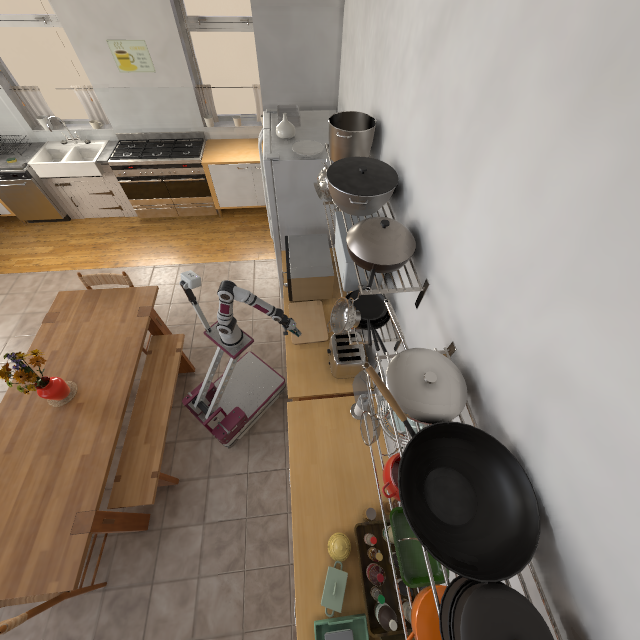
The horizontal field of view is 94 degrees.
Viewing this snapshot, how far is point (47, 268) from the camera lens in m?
3.986

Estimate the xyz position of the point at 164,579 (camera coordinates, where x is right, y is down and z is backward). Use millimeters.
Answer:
(-1173, 1958, -2218)

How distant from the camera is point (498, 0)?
727 millimetres

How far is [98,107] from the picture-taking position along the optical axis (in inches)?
155.85

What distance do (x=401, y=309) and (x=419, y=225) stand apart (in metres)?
0.453

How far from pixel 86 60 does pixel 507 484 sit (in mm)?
5529

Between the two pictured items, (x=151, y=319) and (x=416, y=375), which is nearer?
(x=416, y=375)

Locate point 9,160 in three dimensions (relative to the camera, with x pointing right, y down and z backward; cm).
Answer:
(-399.6, -205.3, -378.4)

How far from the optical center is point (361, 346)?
6.986 feet

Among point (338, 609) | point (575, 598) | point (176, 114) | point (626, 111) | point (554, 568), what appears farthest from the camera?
point (176, 114)

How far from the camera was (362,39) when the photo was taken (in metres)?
1.898

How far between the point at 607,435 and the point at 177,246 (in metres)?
4.749

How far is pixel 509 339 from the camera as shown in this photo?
0.773 m

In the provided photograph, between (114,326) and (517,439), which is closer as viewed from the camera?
(517,439)

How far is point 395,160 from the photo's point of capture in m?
1.481

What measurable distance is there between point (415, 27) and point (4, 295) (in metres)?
5.117

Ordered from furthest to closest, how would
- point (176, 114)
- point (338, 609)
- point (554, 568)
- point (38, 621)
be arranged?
point (176, 114)
point (38, 621)
point (338, 609)
point (554, 568)

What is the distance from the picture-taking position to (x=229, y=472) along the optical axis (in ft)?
8.654

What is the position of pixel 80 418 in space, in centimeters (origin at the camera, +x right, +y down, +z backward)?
(-174.1, 71.6, -213.7)

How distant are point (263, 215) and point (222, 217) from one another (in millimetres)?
650

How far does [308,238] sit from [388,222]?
151.9 cm

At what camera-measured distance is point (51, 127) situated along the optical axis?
13.182ft

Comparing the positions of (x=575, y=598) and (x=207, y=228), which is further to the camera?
(x=207, y=228)
